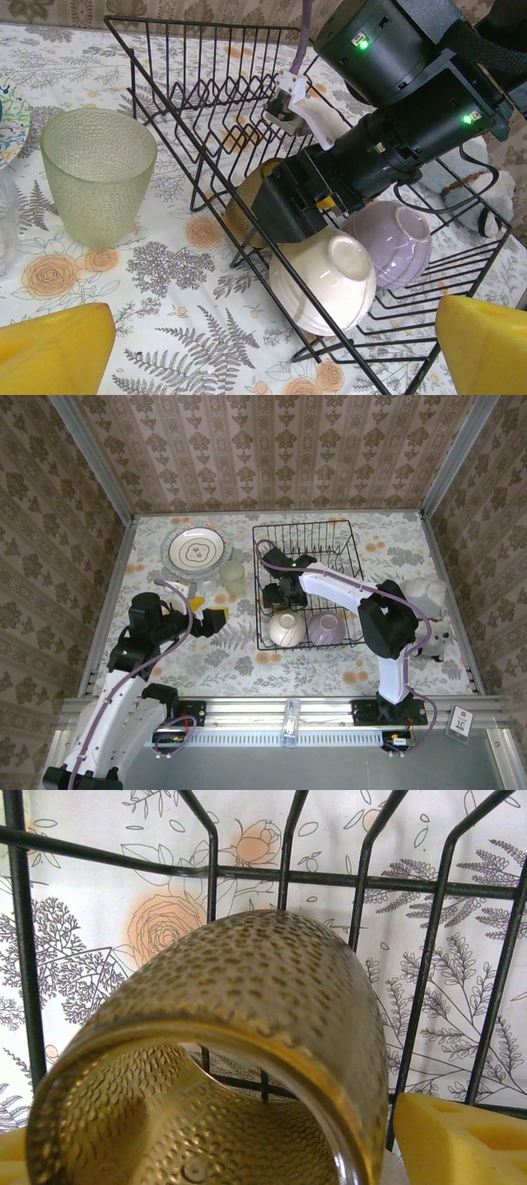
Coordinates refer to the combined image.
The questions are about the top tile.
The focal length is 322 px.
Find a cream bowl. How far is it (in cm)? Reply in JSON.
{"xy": [325, 281], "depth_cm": 29.4}
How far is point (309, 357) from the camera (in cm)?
29.9
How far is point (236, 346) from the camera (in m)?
0.301
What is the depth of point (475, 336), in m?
0.076
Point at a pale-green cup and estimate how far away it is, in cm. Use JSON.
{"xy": [99, 186], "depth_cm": 21.9}
